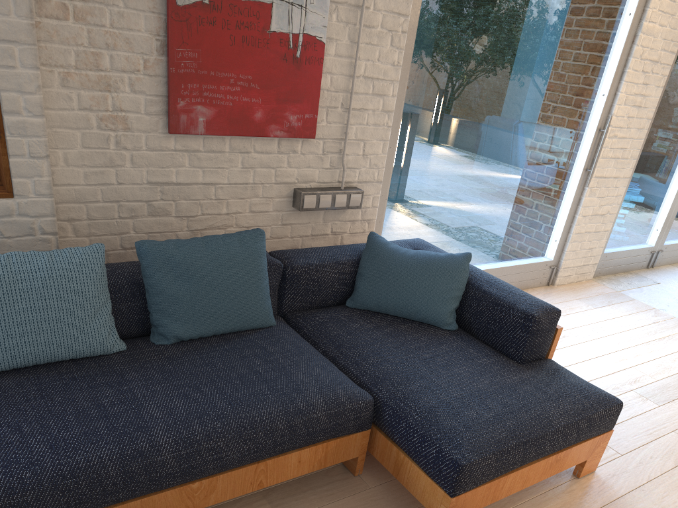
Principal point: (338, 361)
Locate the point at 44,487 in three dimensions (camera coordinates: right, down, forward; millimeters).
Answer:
(-823, 353, 1613)

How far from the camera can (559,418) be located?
2278 mm

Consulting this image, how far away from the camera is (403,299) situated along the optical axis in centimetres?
276

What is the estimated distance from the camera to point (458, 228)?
3.98 m

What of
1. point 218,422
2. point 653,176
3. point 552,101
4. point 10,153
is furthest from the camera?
point 653,176

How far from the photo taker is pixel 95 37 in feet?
7.23

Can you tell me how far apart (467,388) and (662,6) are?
134 inches

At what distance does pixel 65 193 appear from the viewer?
2.41m

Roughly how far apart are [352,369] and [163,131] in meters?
1.32

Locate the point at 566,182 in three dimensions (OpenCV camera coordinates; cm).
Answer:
(173, -136, 440)

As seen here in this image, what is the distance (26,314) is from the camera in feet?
6.40

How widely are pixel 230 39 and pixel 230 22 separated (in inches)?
2.5

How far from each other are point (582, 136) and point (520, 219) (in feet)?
2.44

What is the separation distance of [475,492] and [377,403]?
0.49 metres

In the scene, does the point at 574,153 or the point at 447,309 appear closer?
the point at 447,309

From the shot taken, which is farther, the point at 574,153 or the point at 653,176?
the point at 653,176

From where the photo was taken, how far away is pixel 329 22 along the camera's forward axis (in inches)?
106

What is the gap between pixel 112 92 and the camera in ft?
7.63

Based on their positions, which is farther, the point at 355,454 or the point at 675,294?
the point at 675,294

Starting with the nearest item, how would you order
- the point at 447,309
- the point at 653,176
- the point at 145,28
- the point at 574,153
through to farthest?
the point at 145,28
the point at 447,309
the point at 574,153
the point at 653,176

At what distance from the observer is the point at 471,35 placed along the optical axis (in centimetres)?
328

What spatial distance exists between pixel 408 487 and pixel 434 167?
2214 millimetres

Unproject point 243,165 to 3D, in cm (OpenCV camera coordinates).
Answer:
(-46, -95, 279)
